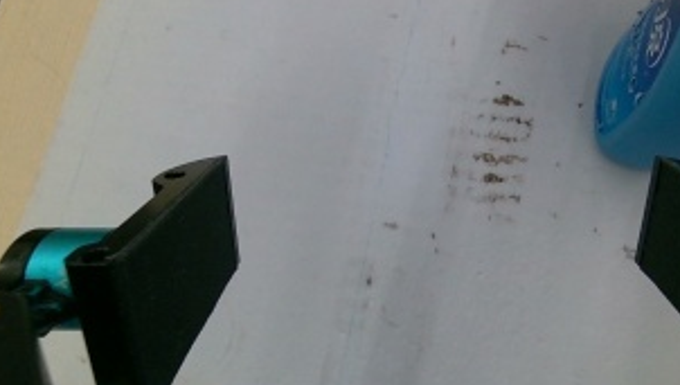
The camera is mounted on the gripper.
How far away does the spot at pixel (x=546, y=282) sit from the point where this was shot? 244 millimetres
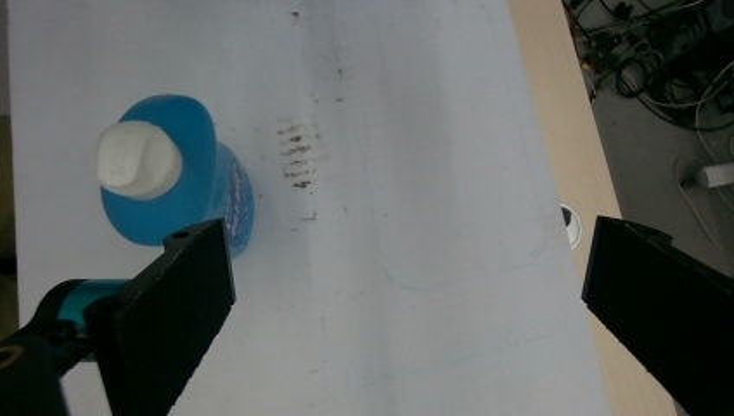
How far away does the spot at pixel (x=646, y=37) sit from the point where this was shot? 1300 millimetres
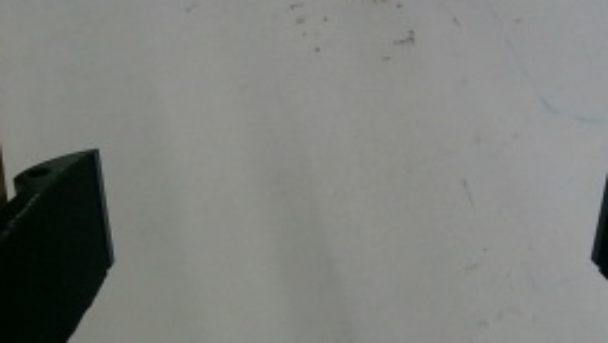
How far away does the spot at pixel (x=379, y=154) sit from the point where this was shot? 287 millimetres
